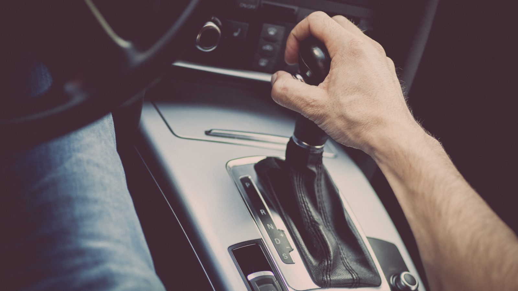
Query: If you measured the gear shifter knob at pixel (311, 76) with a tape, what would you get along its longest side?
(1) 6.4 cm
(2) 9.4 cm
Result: 2
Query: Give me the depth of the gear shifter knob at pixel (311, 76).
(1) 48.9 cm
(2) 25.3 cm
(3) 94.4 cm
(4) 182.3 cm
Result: 1
